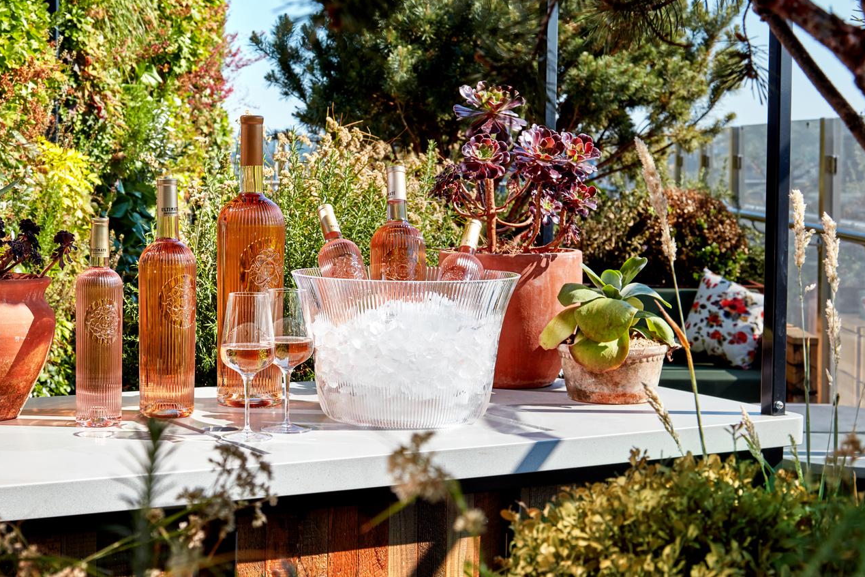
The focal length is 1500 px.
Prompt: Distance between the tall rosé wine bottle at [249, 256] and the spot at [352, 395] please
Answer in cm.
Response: 24 cm.

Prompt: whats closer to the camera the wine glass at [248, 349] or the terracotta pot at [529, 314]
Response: The wine glass.

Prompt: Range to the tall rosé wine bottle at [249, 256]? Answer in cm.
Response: 207 cm.

